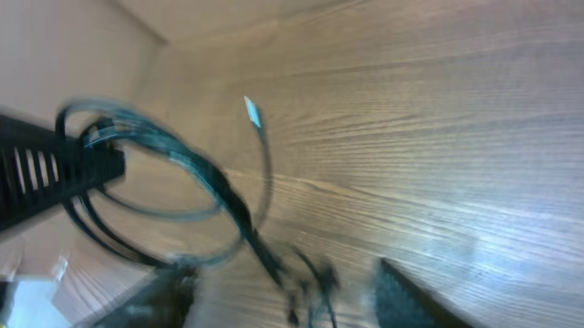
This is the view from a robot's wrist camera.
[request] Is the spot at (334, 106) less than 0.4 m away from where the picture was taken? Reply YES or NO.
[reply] NO
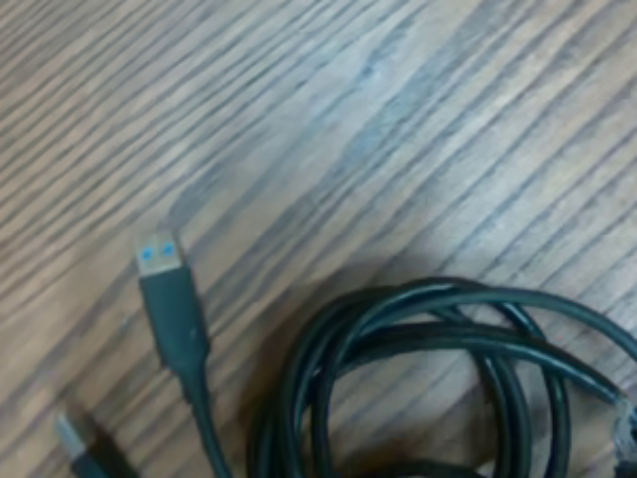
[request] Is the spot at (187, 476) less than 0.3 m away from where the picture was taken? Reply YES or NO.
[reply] YES
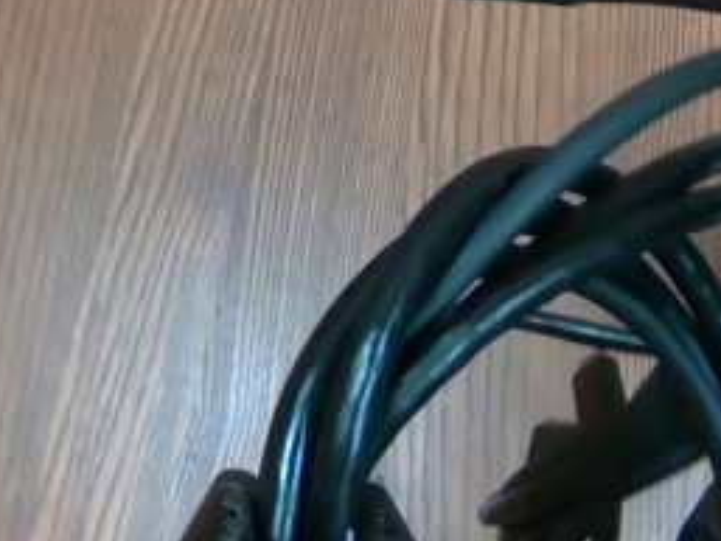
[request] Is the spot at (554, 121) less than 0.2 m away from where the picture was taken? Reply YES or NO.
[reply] NO
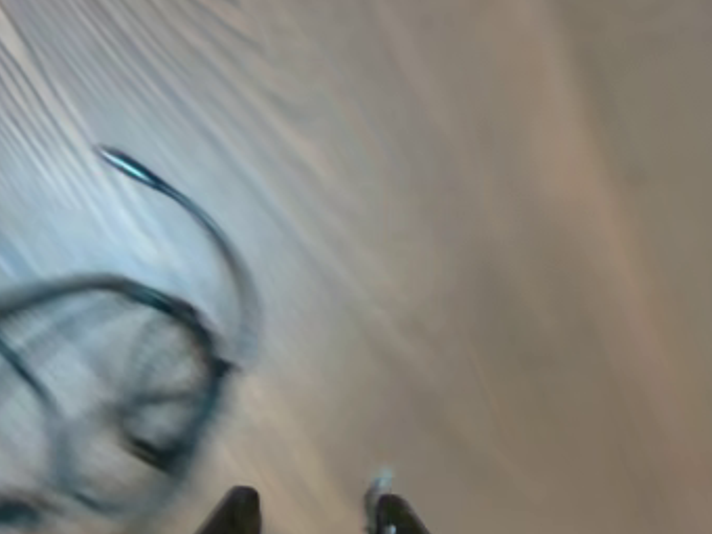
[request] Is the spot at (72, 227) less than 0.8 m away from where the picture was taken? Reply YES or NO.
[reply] YES
